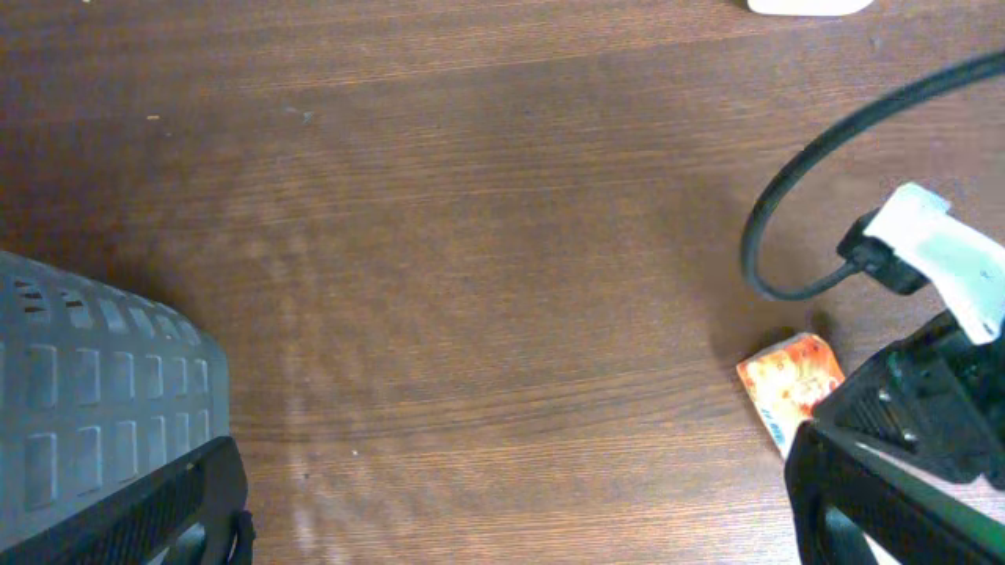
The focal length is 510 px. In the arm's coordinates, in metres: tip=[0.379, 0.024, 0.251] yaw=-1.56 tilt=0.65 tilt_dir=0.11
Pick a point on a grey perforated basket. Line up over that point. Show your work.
Grey perforated basket: pixel (113, 371)
Going straight down, the gripper lands at: (530, 405)
Offset right in the image ≈ -0.196 m
Offset up in the image ≈ 0.018 m
Image right, in the arm's axes = (cos(yaw), sin(yaw)) = (cos(-1.56), sin(-1.56)) = (0.011, -1.000)
Image up, in the arm's axes = (-sin(yaw), cos(yaw)) = (1.000, 0.011)
Move = offset right × image right + offset up × image up = -0.196 × (0.011, -1.000) + 0.018 × (1.000, 0.011) = (0.016, 0.196) m
Target = tip + move = (0.379, 0.024) + (0.016, 0.196) = (0.395, 0.220) m
Distance to move = √(0.016² + 0.196²) = 0.197 m
Lined up before moving (within 0.02 m)? 0.197 ≥ 0.02, so no
